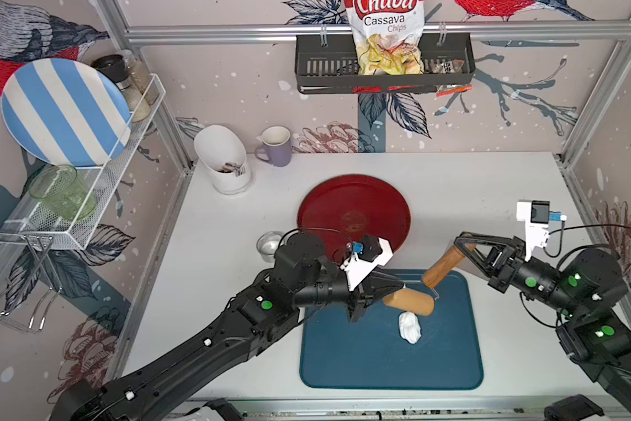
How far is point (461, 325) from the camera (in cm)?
88.9
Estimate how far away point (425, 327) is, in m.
0.888
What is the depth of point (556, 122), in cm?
121.6
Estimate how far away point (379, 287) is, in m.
0.665
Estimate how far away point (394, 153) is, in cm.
126.3
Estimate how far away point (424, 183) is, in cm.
117.8
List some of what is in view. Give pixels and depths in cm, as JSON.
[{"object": "teal plastic tray", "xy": [423, 331], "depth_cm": 87.7}, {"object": "round red tray", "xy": [340, 210], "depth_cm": 111.2}]
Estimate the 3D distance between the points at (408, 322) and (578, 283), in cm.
42.0
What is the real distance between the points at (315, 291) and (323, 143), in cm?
70.0
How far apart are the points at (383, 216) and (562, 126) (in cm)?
62.8
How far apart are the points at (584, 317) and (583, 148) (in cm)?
81.0
